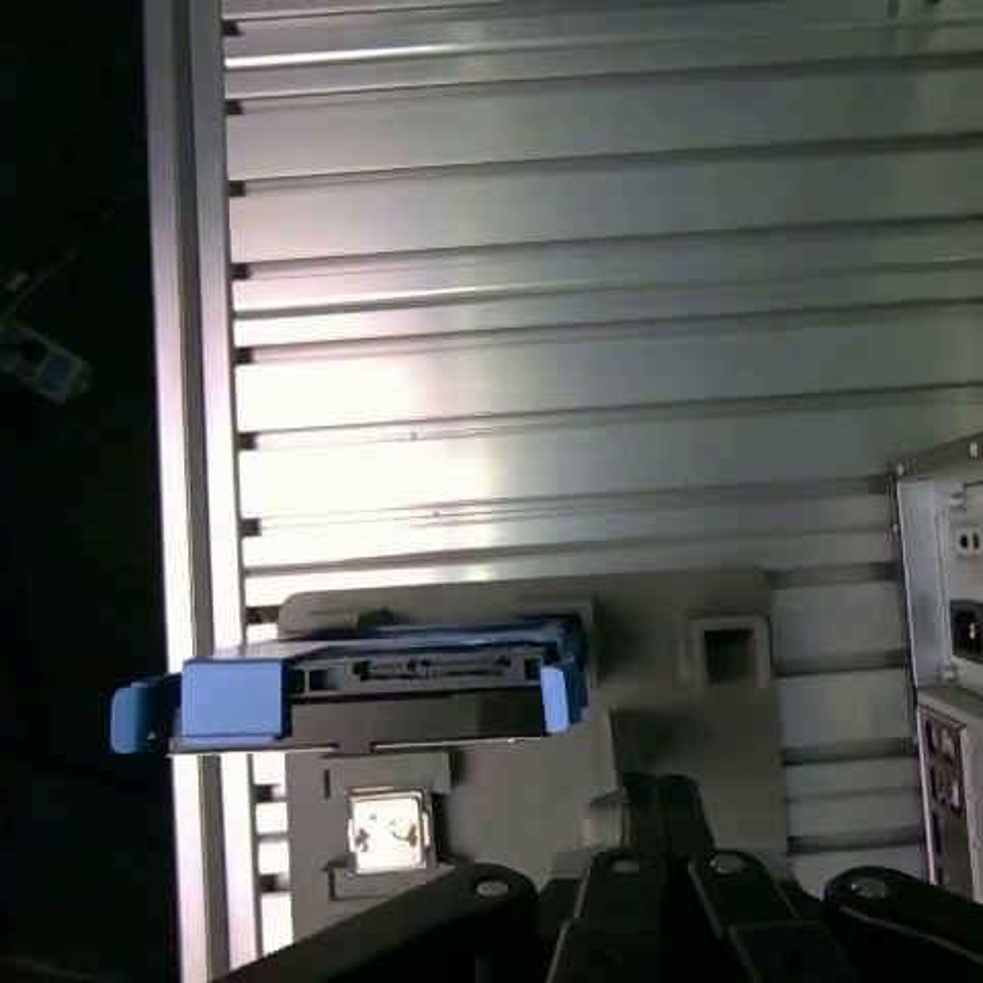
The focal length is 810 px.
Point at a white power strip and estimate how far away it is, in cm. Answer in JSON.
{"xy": [58, 373], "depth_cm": 119.7}
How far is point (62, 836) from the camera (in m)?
1.165
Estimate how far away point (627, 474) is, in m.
0.369
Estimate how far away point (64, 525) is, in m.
1.185
